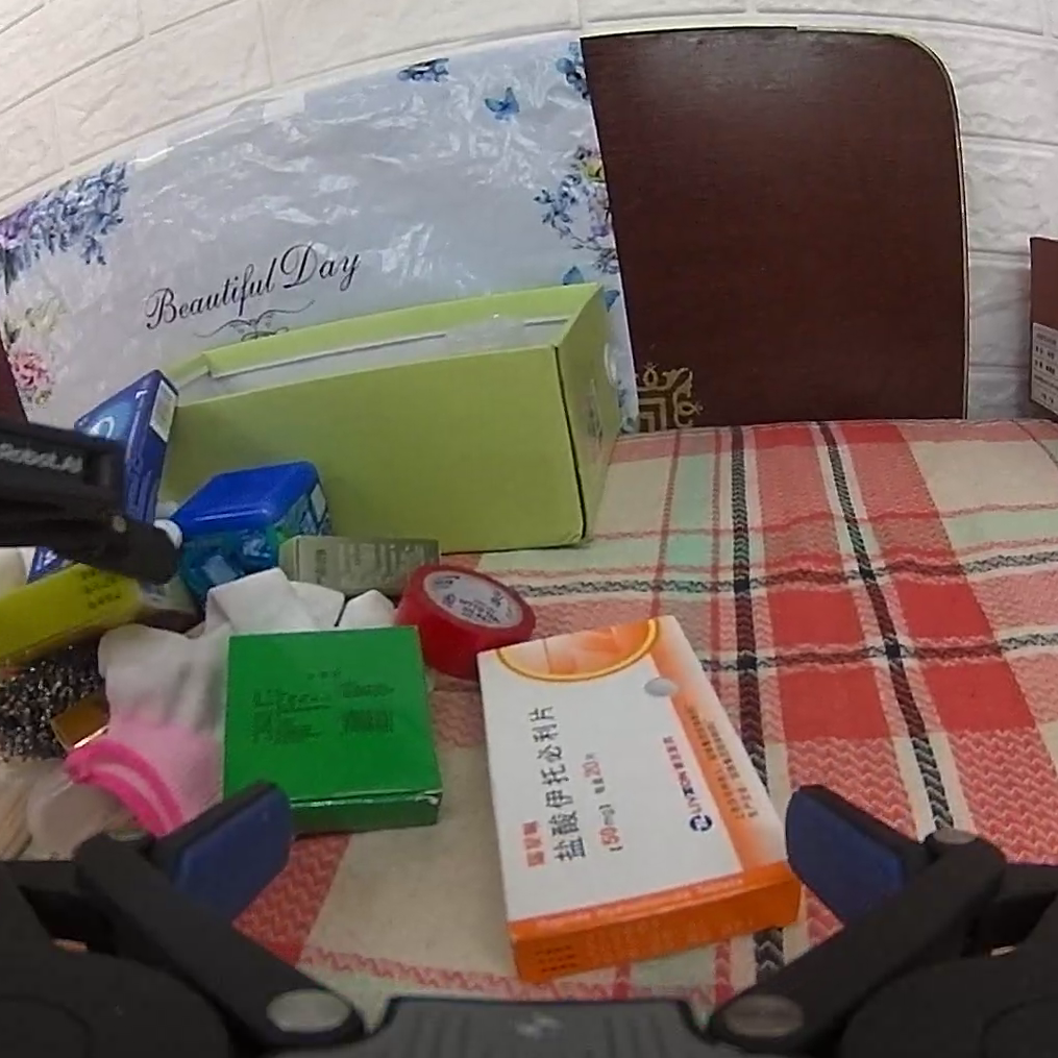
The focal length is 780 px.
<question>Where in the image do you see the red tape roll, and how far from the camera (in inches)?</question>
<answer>(x=465, y=609), 10 inches</answer>
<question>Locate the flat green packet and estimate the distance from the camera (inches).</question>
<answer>(x=329, y=722), 8 inches</answer>
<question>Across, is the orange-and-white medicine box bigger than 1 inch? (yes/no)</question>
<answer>Yes.</answer>
